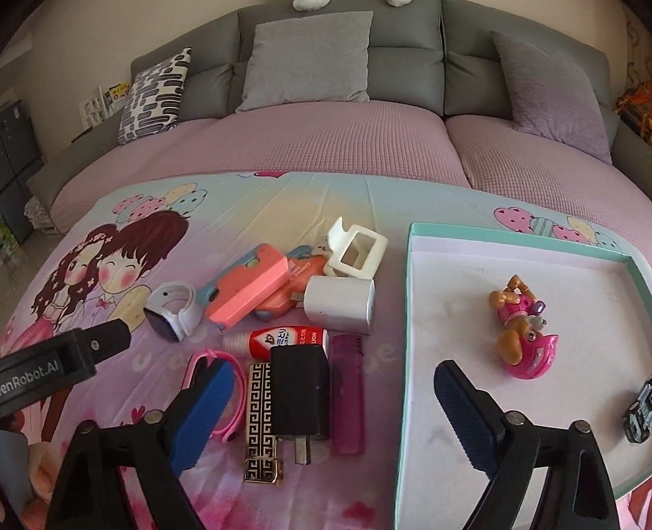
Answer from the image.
Relative to the camera, pixel [428, 71] sits at a depth of 674 millimeters.
Of pixel [255, 112] and pixel [248, 441], the more distant from the viewpoint is pixel [255, 112].
Pixel [429, 63] appears at a camera distance of 664 millimeters.
The Euclidean distance from pixel [429, 63] to pixel [428, 71] measures 35 millimeters.
Measured from the camera, pixel [350, 384] is 158 millimeters away.
